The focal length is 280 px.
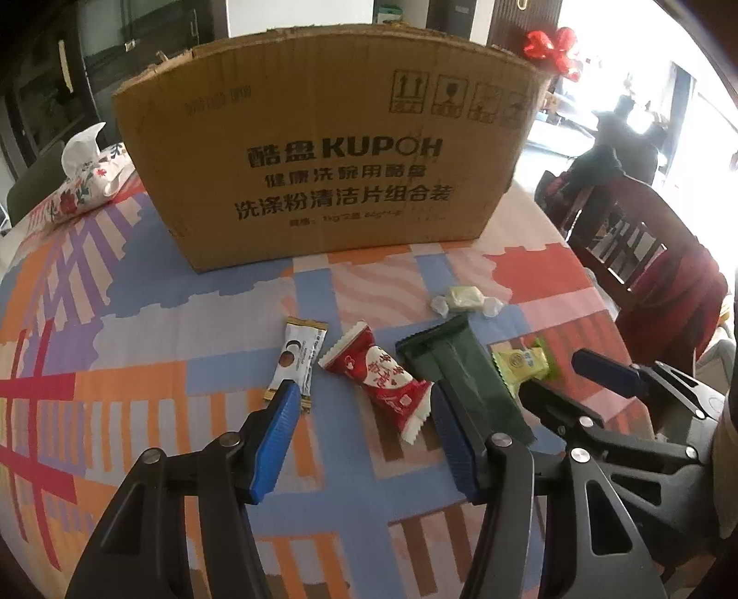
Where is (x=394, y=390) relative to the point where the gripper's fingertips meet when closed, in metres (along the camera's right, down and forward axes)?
(0.014, 0.003, 0.003)

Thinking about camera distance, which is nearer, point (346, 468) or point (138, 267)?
point (346, 468)

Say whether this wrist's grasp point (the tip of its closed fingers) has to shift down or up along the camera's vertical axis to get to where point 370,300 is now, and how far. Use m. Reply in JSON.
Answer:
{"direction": "up", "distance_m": 0.043}

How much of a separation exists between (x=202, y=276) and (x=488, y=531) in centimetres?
22.1

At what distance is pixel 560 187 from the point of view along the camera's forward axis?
0.38 meters

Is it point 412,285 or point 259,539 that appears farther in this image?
point 412,285

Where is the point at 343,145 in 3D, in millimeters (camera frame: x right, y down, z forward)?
(-11, -84, 125)

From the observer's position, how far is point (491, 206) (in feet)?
0.59

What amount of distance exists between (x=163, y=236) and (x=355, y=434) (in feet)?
0.79

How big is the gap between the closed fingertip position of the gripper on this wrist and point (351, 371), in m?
0.01

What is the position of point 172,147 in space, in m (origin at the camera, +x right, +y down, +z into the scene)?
(-0.095, -0.082, 0.097)

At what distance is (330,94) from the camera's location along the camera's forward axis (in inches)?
3.85

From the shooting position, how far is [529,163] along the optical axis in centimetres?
180.0

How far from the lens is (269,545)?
0.345 feet

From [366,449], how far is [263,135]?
16.6cm

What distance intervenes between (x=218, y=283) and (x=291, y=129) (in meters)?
0.12

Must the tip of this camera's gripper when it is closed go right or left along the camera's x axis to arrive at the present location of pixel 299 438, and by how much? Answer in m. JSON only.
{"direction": "left", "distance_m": 0.035}

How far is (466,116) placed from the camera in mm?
115

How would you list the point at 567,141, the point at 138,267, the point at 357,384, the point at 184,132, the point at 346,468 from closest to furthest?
1. the point at 184,132
2. the point at 346,468
3. the point at 357,384
4. the point at 138,267
5. the point at 567,141

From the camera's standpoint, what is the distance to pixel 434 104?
0.11 meters

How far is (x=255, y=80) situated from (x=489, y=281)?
195 millimetres

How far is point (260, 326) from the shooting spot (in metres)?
0.17

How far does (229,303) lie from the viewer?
17.8 cm

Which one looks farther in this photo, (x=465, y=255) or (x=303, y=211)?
(x=465, y=255)

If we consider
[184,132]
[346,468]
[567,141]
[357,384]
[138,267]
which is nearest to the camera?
[184,132]

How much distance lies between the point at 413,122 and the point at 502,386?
15.1 centimetres

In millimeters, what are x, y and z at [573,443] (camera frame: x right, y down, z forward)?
(91, 57, 90)
